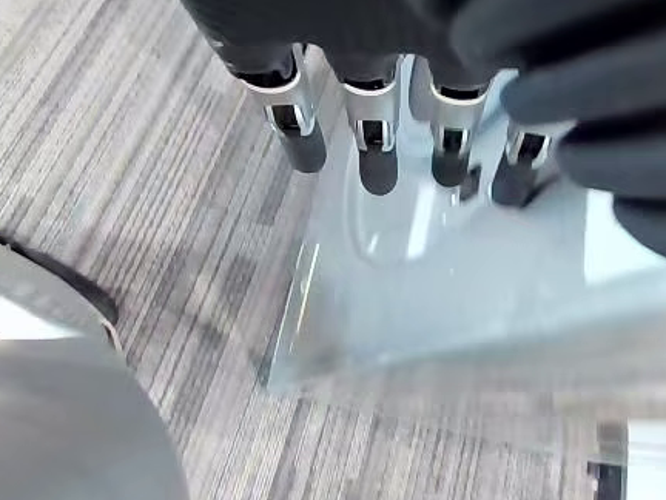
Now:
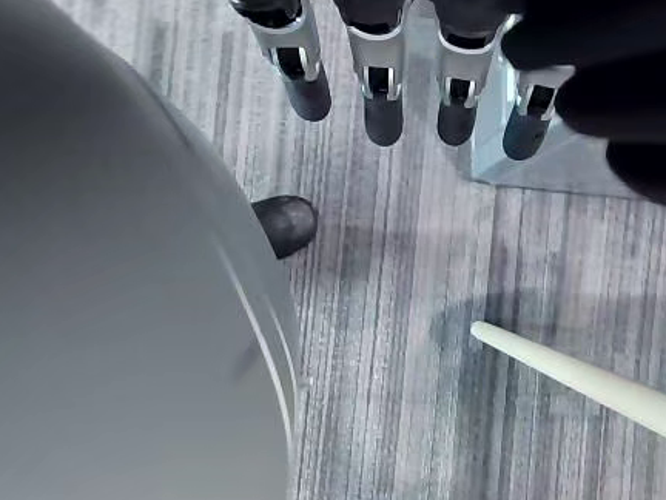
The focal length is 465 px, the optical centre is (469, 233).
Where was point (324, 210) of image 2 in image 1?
hidden
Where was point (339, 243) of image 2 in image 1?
hidden
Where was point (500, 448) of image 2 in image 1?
out of view
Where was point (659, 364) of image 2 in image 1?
out of view
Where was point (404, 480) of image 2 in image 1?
out of view
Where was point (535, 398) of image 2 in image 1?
out of view
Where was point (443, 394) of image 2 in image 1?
out of view
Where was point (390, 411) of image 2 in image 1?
out of view
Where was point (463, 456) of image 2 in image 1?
out of view
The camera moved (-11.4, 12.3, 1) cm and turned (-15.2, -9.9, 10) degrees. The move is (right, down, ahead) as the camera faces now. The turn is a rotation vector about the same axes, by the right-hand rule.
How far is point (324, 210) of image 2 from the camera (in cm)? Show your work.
Match in image 1: hidden, so can't triangulate
Depth by eye ≈ 57.2 cm
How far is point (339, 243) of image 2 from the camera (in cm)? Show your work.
Match in image 1: hidden, so can't triangulate
Depth by eye ≈ 57.4 cm
